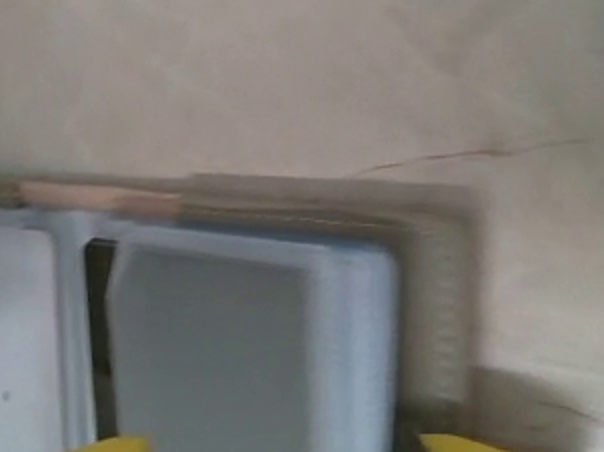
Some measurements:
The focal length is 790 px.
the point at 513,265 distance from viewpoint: 0.137 m
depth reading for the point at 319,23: 0.142 m
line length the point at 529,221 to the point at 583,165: 0.013 m
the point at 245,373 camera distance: 0.149 m
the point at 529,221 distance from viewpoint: 0.134 m
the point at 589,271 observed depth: 0.132 m
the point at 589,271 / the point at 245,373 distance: 0.063 m
